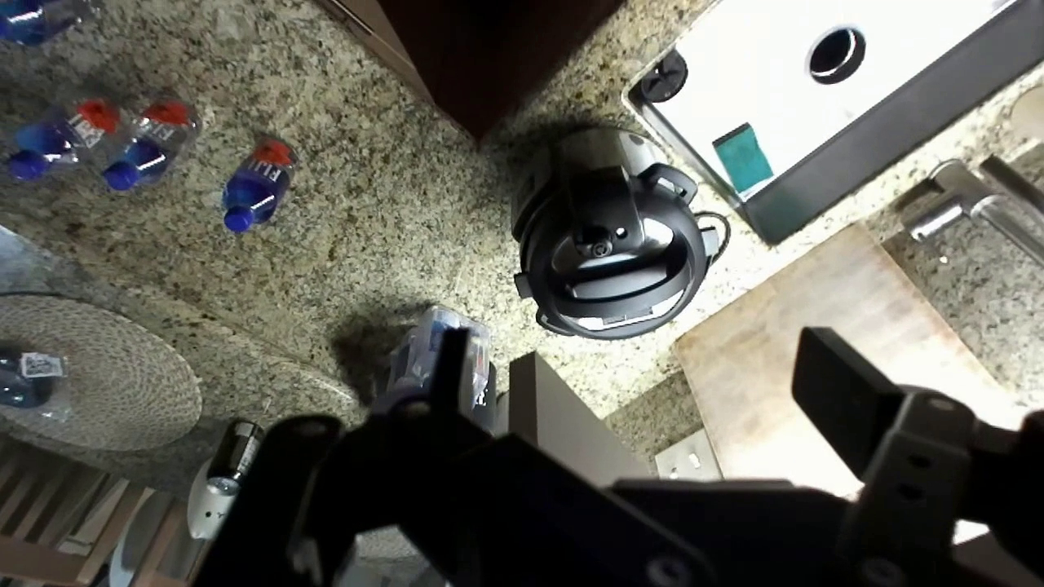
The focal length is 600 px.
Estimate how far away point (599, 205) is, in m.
0.68
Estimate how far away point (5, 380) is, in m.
0.96
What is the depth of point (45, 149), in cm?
74.8
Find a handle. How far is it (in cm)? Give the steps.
Location: (661, 172)
Edges: (646, 168), (695, 193)
Size in pixels = √((695 − 646)² + (193 − 168)²) = 55 px
Physical size ≈ 6.9 cm
Depth = focal length × physical size ÷ size in pixels = 600 × 6.9 ÷ 55 = 75.3 cm
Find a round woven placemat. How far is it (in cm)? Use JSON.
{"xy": [128, 390], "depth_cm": 102.3}
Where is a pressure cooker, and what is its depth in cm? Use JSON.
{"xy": [617, 247], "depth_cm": 69.5}
